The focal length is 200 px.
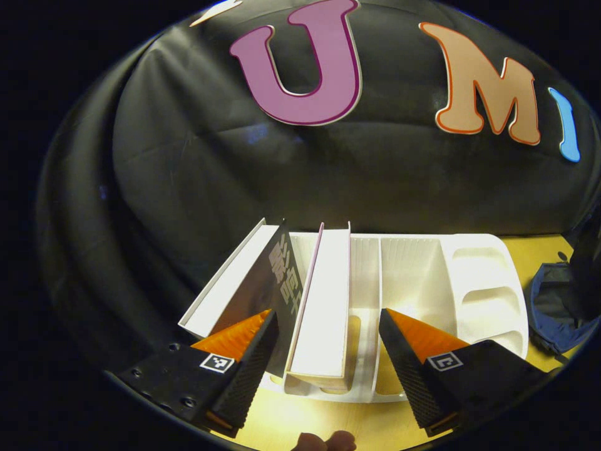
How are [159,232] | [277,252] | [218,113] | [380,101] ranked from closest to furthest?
[277,252], [380,101], [218,113], [159,232]

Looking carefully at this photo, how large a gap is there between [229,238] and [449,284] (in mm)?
497

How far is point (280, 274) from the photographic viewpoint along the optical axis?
0.181 m

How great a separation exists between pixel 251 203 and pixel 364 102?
342mm

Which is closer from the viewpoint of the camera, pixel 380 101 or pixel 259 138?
pixel 380 101

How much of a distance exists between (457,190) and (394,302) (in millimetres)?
292

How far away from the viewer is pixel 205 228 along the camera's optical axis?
47.4 cm

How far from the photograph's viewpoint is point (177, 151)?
0.368 metres

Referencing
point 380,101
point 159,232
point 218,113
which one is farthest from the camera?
point 159,232

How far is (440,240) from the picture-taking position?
195mm

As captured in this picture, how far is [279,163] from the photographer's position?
38.1cm

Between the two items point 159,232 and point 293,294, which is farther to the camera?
point 159,232

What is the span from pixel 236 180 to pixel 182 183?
136mm

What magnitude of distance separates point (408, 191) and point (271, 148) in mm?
289

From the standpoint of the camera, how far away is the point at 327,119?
0.967ft

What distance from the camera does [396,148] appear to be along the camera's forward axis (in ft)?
0.998

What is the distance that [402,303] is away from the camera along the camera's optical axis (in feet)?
0.927

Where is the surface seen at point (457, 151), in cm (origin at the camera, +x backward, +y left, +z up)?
(-26.8, -28.8, 16.3)

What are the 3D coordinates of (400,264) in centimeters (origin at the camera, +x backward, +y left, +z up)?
(-23.6, -13.1, -5.9)

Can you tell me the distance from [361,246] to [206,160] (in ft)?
1.257

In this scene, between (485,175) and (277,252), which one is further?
(485,175)

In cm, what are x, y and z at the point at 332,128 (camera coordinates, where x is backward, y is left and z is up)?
(-30.9, -5.0, 19.4)

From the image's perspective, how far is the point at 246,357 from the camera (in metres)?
0.078
